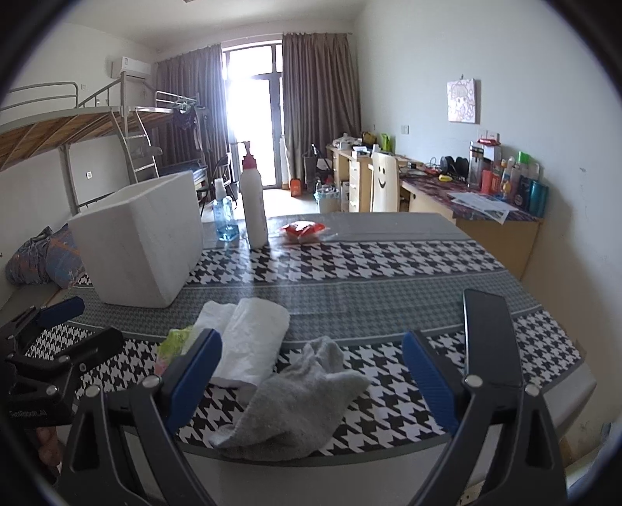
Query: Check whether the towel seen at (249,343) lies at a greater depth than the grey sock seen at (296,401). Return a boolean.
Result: True
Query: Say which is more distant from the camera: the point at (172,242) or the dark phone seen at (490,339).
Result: The point at (172,242)
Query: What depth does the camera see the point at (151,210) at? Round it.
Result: 25 cm
